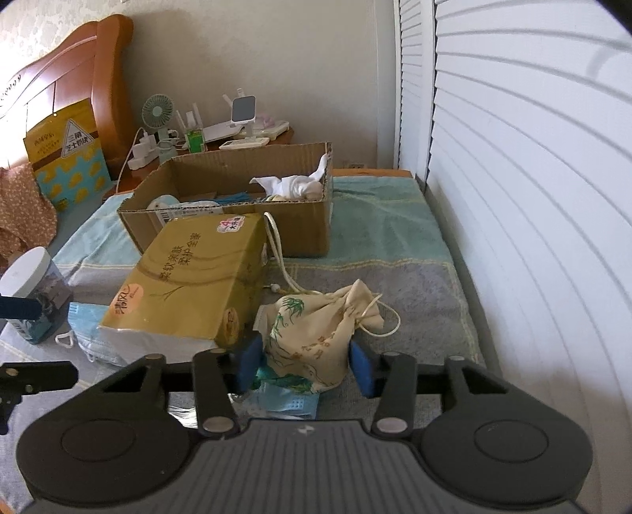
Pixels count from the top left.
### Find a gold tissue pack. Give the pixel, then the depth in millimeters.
(189, 280), 186 millimeters

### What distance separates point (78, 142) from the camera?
approximately 636 millimeters

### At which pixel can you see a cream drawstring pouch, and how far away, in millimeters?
(316, 339), 134 millimeters

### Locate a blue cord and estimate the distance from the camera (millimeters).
not in view

